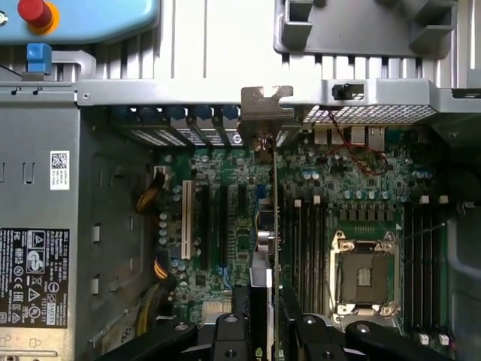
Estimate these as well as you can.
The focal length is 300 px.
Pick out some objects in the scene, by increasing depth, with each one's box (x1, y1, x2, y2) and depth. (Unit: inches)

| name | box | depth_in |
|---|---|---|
| blue control box | [0, 0, 160, 45] | 12.7 |
| green motherboard | [157, 129, 448, 335] | 12.9 |

